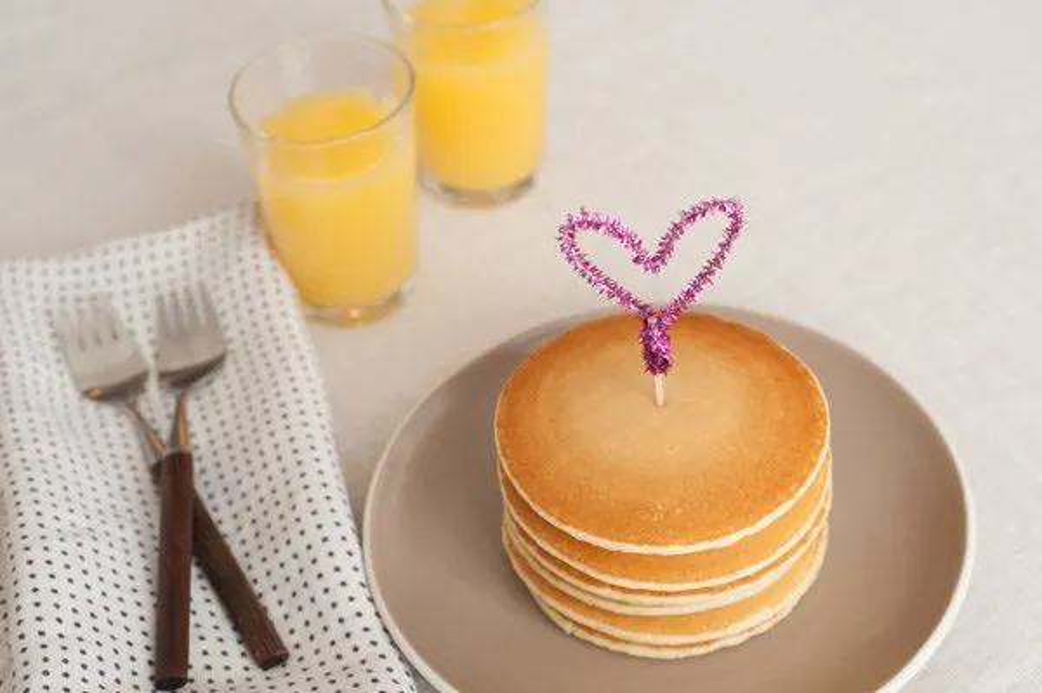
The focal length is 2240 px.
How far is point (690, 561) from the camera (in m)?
0.73
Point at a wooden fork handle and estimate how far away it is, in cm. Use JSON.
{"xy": [235, 589], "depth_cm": 79.6}
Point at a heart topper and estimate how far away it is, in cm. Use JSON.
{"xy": [652, 266], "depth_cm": 74.6}
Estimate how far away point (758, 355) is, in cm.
78.5
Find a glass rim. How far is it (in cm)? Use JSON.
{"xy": [315, 42], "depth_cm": 92.2}
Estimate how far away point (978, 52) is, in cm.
103.6
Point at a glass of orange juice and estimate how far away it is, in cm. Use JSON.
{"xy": [334, 169], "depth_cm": 89.0}
